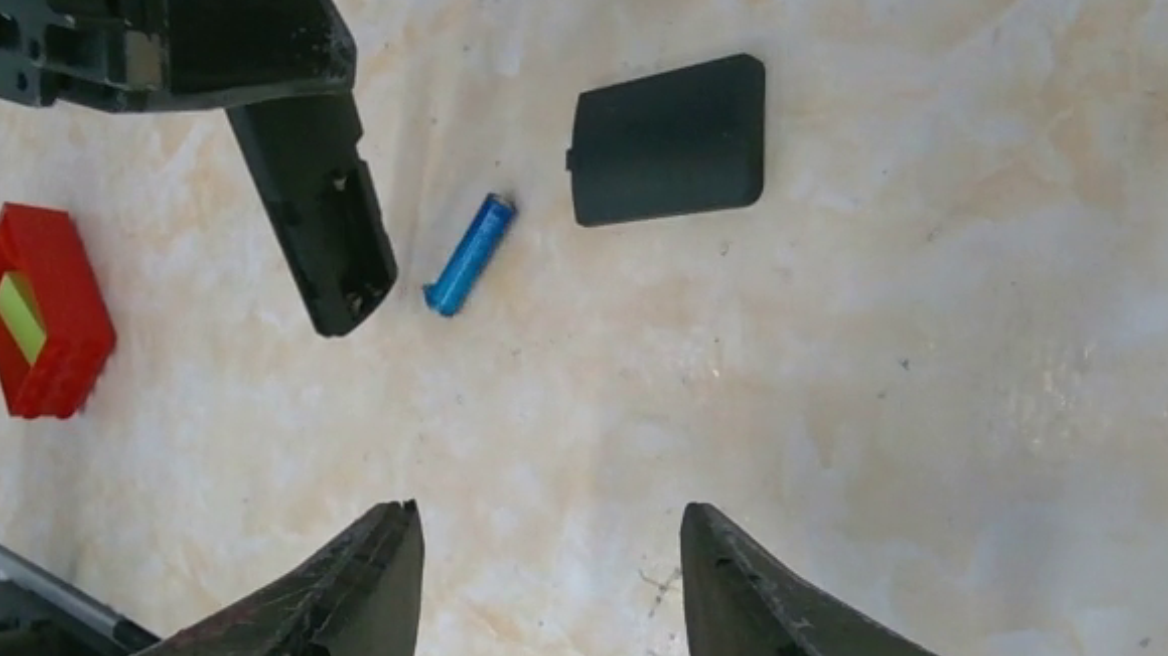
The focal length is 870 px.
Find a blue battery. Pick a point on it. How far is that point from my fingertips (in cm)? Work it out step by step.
Where the fingertips would meet: pixel (544, 520), depth ≈ 14.9 cm
Blue battery: pixel (446, 294), depth ≈ 28.0 cm
Forward = object depth − fingertip depth = 28.0 − 14.9 = 13.1 cm
Right of the fingertips ≈ -3.5 cm
Down from the fingertips ≈ -5.4 cm
Distance = √(forward² + right² + down²) = √(13.1² + (-3.5)² + (-5.4)²) = 14.6 cm
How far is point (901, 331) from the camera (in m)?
0.197
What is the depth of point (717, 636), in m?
0.109
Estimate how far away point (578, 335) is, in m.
0.255
